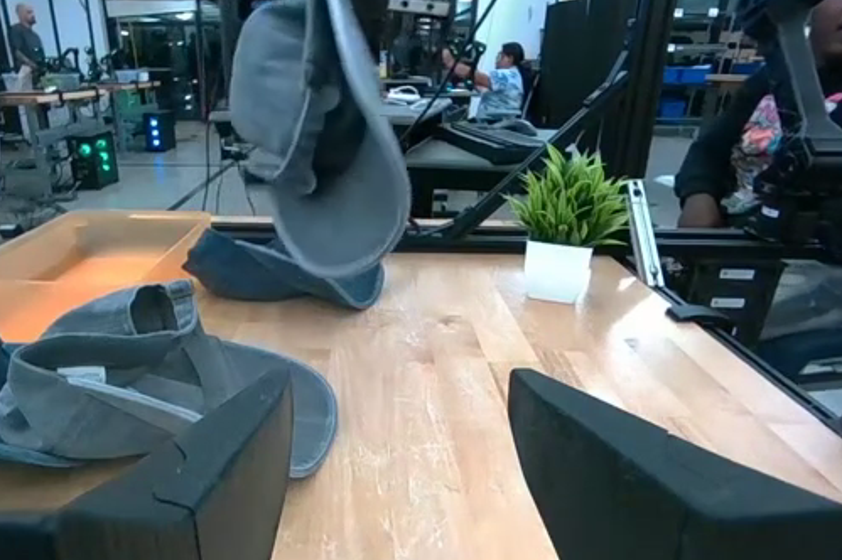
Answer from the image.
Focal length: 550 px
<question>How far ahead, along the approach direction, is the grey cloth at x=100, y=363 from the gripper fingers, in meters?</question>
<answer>0.231 meters or so.</answer>
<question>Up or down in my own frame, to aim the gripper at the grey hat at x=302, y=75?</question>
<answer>The gripper should go up.</answer>
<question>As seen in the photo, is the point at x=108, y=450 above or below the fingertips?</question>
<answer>The point at x=108, y=450 appears below the fingertips in the photo.</answer>
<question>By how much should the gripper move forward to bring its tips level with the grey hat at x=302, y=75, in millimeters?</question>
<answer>269 millimeters along the approach axis.</answer>
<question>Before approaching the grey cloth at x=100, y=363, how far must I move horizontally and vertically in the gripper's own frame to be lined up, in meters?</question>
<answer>Go 0.175 meters left and 0.116 meters down.</answer>
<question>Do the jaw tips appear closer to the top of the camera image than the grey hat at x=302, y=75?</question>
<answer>No.</answer>
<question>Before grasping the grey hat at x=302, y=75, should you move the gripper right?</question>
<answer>No</answer>
